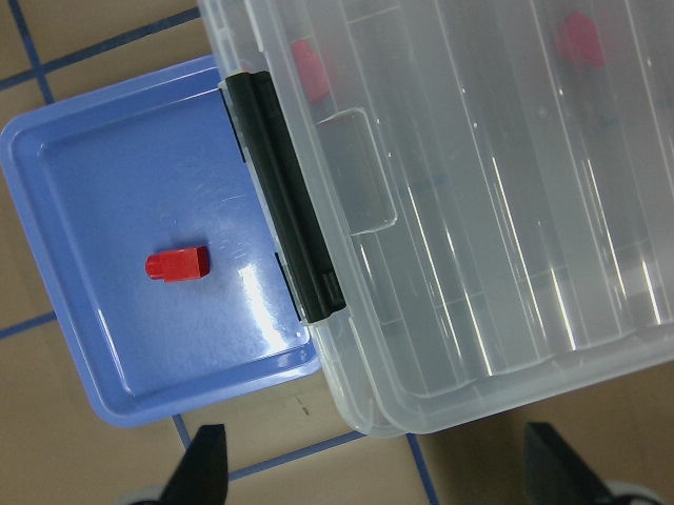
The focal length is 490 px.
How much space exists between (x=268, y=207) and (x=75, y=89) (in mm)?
304

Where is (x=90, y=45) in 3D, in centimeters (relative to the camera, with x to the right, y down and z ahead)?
(-25.6, -21.0, 49.5)

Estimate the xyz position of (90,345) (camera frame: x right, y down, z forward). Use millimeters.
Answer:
(-265, 99, 513)

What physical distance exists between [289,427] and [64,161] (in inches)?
14.61

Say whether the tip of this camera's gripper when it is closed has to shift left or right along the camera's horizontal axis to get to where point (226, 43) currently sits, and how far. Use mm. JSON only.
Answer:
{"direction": "left", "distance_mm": 89}

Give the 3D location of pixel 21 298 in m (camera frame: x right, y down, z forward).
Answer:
(-0.346, 0.050, 0.525)

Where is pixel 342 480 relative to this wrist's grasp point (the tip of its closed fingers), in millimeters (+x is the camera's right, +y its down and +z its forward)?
(-10, 198, 386)

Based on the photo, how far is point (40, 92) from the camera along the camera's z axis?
0.50 metres

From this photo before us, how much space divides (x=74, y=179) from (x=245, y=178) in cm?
18.0

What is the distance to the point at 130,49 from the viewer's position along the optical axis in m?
0.49

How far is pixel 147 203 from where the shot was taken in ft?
1.68

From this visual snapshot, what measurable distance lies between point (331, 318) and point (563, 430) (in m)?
0.35

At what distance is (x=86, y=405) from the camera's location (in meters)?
0.54

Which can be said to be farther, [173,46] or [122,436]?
[122,436]

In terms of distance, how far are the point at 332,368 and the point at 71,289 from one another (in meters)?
0.32

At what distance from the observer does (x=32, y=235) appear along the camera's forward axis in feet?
1.62

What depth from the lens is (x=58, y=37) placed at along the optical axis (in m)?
0.49

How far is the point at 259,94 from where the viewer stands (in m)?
0.33

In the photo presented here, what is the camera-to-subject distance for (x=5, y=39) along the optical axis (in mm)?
494

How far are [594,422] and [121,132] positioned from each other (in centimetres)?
59.6

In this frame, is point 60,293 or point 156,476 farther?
point 156,476

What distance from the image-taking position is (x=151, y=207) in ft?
1.68

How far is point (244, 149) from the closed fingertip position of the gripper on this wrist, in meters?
0.24

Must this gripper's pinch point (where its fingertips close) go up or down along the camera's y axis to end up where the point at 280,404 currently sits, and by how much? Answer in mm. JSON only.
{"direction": "down", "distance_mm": 110}
